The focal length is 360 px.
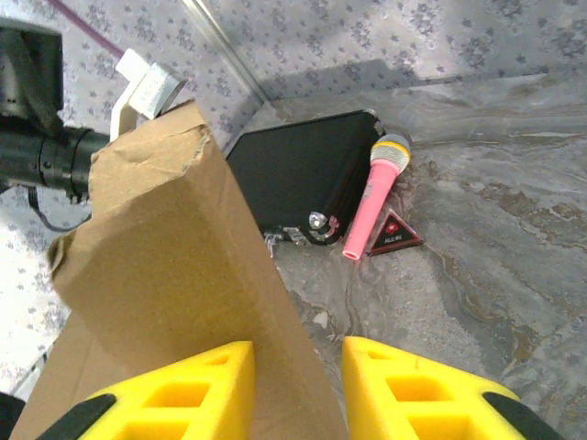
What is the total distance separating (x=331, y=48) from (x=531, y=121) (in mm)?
382

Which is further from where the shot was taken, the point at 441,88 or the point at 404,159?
the point at 441,88

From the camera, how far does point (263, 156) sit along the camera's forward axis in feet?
1.948

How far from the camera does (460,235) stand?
0.382 meters

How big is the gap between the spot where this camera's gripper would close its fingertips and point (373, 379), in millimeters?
29

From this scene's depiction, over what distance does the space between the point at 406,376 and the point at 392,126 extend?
1.769ft

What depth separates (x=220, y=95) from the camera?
2.860ft

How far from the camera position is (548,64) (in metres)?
0.457

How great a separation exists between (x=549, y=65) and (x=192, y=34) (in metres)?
0.692

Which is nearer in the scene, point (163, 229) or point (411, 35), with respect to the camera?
point (163, 229)

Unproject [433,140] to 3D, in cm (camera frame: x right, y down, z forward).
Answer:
(19.1, -11.0, 49.3)

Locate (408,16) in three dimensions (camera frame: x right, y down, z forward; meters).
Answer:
(0.167, -0.298, 0.520)

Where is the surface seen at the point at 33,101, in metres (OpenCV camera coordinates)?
(-0.195, -0.089, 0.265)

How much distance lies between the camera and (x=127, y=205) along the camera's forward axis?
7.4cm

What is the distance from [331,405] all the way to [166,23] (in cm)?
85.8

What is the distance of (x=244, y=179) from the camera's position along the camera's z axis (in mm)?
582

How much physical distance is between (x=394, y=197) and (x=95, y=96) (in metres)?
0.619

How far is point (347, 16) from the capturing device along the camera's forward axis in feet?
1.915

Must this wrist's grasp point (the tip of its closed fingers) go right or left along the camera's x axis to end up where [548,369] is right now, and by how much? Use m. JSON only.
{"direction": "right", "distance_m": 0.192}

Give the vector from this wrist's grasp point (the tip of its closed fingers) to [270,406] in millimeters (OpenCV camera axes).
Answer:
(-8, 18, 9)

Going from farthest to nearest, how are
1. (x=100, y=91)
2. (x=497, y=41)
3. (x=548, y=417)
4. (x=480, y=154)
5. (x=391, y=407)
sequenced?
(x=100, y=91), (x=497, y=41), (x=480, y=154), (x=548, y=417), (x=391, y=407)

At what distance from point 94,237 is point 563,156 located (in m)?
0.444

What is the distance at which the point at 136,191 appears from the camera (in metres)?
0.074

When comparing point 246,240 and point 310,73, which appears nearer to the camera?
point 246,240

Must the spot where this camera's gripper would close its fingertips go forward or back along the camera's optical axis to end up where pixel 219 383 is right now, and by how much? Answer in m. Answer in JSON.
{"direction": "back", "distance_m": 0.025}

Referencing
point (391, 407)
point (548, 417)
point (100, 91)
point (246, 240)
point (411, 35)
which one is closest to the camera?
point (391, 407)

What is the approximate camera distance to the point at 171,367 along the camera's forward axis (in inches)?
2.96
